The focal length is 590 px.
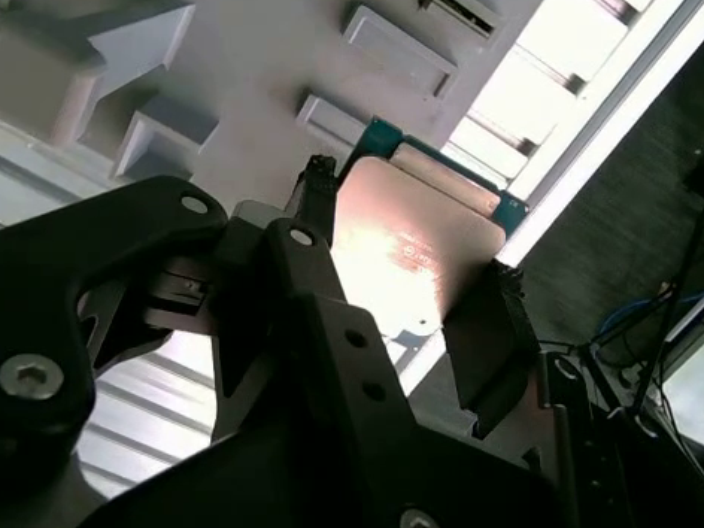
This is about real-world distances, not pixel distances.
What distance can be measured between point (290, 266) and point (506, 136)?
0.26 metres

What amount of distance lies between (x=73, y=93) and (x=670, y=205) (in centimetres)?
131.6

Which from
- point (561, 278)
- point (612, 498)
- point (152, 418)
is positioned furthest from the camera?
point (561, 278)

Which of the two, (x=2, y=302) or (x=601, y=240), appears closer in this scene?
(x=2, y=302)

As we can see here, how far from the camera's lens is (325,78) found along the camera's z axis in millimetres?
302

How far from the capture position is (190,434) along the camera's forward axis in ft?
1.39

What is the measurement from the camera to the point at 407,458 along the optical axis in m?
0.07

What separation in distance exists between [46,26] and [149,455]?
13.38 inches

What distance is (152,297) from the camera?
10.3cm

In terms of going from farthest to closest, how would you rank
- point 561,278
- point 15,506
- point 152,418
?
point 561,278
point 152,418
point 15,506

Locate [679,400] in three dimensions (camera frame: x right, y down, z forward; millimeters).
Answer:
(743, 310, 1314)

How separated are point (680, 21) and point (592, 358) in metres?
1.08

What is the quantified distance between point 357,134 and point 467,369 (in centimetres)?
19.2

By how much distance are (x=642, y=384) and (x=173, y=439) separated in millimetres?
922

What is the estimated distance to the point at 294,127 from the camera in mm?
314

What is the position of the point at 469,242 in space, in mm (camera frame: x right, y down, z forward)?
(30, -5, 150)

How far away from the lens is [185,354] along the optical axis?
0.39m

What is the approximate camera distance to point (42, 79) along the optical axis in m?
0.17

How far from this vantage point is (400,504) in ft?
0.20

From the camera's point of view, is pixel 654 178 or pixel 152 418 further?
pixel 654 178

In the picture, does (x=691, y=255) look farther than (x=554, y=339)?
No

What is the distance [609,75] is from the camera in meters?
0.31

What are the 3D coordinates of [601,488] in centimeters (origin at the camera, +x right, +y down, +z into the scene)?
(3.6, 3.2, 8.2)
